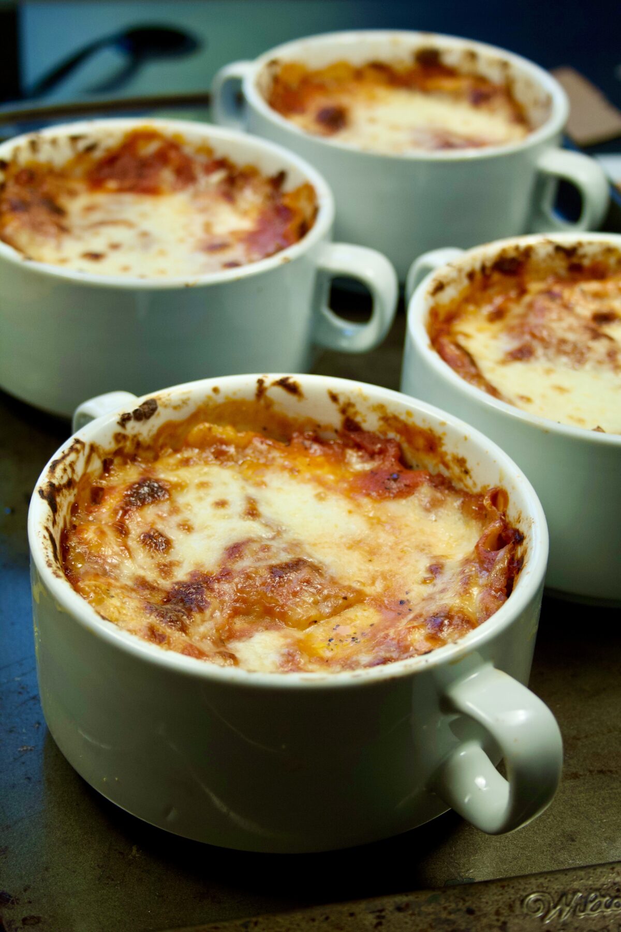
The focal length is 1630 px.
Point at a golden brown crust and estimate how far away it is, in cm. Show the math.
Position in the image: (281, 562)
Edge pixels: (65, 532), (519, 566)
Size in pixels = sqrt((519 - 65)^2 + (566 - 532)^2) = 455 px
Real size: about 11.2 cm
Depth = focal length * real size / size in pixels = 1630 * 11.2 / 455 = 40.1 cm
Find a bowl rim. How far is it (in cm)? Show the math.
Position in the image: (300, 679)
Edge pixels: (32, 563), (546, 548)
Size in pixels = sqrt((546 - 32)^2 + (563 - 548)^2) = 514 px
Real size: about 11.3 cm
Depth = focal length * real size / size in pixels = 1630 * 11.3 / 514 = 35.8 cm
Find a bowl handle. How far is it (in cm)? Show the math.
Position in the image: (515, 745)
Edge pixels: (494, 667), (502, 831)
Size in pixels = sqrt((502 - 494)^2 + (831 - 667)^2) = 164 px
Real size: about 3.5 cm
Depth = focal length * real size / size in pixels = 1630 * 3.5 / 164 = 34.8 cm
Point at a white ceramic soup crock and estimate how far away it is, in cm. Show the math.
Position in the image: (293, 718)
Edge pixels: (37, 614), (558, 741)
Size in pixels = sqrt((558 - 37)^2 + (741 - 614)^2) = 536 px
Real size: about 11.7 cm
Depth = focal length * real size / size in pixels = 1630 * 11.7 / 536 = 35.6 cm
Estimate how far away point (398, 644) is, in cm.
37.3
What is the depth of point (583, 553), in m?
0.436
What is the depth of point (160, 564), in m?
0.399
